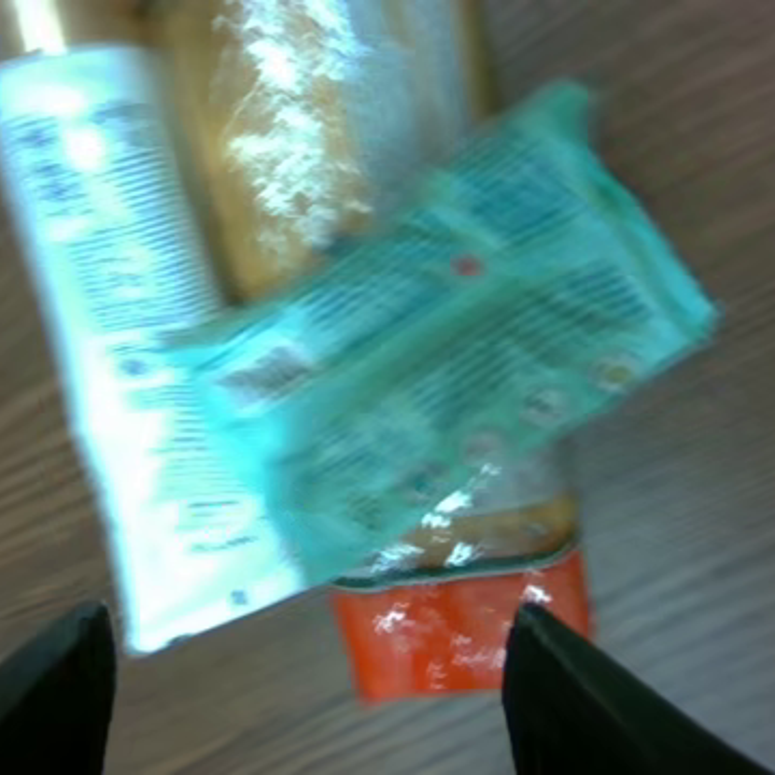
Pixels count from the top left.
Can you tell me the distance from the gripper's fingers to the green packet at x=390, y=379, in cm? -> 9.1 centimetres.
